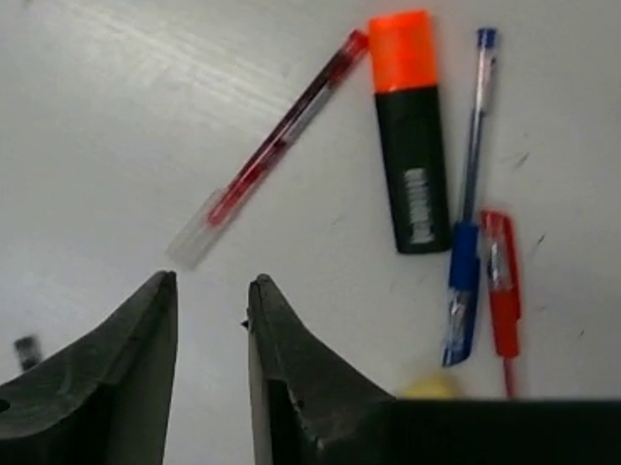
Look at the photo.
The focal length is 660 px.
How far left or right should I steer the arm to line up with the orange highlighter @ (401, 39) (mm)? Best guess: 74 mm to the right.
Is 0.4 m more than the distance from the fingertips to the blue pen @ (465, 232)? Yep
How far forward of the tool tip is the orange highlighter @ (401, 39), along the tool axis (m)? It's 0.15 m.
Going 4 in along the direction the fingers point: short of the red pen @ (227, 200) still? Yep
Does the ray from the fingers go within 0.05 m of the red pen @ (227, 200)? Nope
